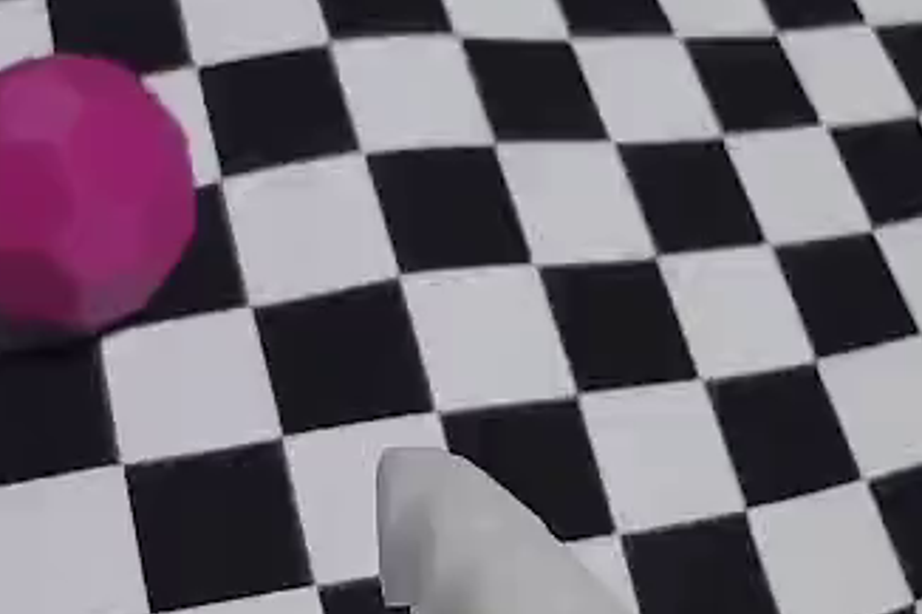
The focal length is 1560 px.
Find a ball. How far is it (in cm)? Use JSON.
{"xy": [63, 168], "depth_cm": 17.9}
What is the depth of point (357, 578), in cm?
18.2
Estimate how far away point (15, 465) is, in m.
0.189
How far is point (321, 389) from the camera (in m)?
0.195
